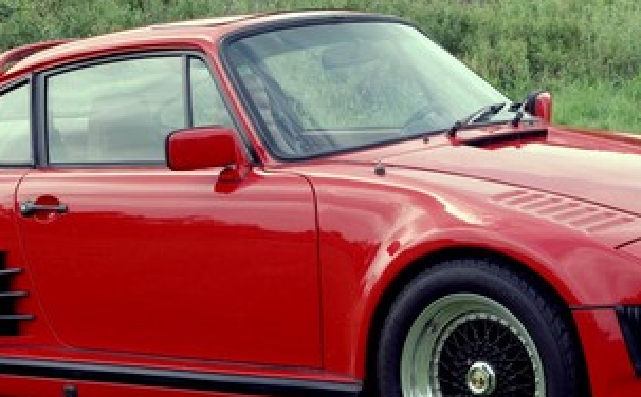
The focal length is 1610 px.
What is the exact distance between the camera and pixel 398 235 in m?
4.73

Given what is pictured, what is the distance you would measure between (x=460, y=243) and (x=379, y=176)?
474 mm

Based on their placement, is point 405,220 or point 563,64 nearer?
point 405,220

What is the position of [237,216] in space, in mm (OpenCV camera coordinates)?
(-261, 57, 5108)

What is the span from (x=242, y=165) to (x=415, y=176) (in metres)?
0.61

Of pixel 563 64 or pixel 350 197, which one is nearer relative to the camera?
pixel 350 197

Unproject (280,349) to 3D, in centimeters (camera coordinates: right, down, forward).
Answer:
(-13, 47, 505)

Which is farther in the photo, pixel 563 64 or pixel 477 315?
pixel 563 64

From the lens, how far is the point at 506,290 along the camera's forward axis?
14.7 ft

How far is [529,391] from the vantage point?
4559mm

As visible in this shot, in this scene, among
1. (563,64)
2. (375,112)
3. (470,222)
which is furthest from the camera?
(563,64)

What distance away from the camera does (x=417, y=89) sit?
18.7 ft

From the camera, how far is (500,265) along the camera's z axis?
456 cm

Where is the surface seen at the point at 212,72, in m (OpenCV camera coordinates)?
(-0.36, -0.42, 5.43)

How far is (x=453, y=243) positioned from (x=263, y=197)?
2.49 feet

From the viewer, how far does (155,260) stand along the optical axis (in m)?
5.32

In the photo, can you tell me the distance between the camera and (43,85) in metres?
6.02

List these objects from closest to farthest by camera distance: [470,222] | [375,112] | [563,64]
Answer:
[470,222] → [375,112] → [563,64]

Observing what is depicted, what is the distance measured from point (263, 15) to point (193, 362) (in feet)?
4.44

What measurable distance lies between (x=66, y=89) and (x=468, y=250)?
1.96 meters

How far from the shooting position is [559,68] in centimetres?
1628

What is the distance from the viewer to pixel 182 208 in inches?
207

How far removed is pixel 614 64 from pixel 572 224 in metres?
12.0
